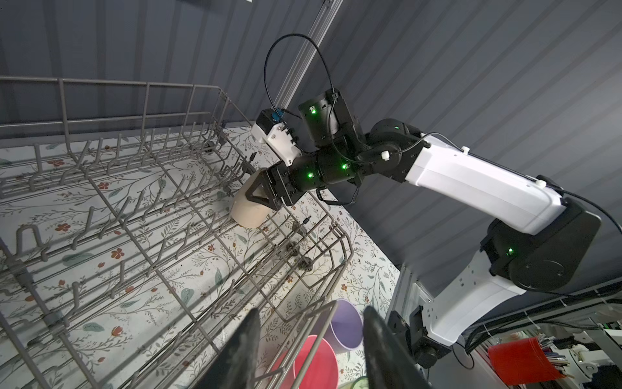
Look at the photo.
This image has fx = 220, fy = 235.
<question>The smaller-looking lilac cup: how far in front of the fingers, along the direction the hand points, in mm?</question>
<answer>around 193 mm</answer>
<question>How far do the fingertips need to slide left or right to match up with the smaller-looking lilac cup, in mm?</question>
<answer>65 mm to the right</answer>
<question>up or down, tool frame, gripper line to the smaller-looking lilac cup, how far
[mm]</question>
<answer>309 mm down</answer>
